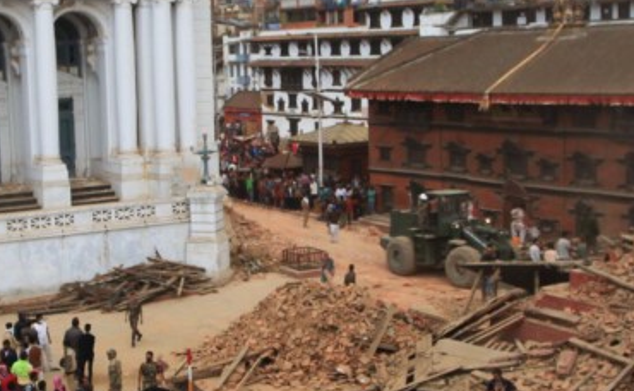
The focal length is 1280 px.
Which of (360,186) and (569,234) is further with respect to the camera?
(360,186)

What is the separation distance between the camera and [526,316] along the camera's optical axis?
26.3 metres

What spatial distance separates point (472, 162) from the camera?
48655mm

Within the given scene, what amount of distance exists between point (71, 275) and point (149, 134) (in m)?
6.20

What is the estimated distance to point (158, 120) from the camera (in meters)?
43.8

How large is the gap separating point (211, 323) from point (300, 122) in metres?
44.8

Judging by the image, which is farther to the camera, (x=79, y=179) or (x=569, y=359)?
(x=79, y=179)

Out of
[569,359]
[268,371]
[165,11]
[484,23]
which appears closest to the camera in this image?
[569,359]

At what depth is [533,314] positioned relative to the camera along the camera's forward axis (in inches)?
1032

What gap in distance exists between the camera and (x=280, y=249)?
44.8 meters

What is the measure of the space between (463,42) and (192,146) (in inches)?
608

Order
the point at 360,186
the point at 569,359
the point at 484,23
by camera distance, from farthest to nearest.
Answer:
the point at 484,23, the point at 360,186, the point at 569,359

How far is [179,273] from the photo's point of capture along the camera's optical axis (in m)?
40.2

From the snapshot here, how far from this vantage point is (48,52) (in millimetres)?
41876

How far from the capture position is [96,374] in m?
29.9

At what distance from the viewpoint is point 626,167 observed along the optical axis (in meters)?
41.8

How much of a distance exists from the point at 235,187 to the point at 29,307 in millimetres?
25798

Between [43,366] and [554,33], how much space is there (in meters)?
28.0

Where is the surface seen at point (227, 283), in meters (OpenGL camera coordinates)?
(-2.80, -2.79, -41.06)

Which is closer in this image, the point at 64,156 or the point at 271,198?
the point at 64,156

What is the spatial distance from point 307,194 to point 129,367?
24.9 metres

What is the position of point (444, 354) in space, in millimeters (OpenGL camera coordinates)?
(2596, -3239, -26048)

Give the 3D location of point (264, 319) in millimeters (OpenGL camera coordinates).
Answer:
(-1153, -2781, -28979)
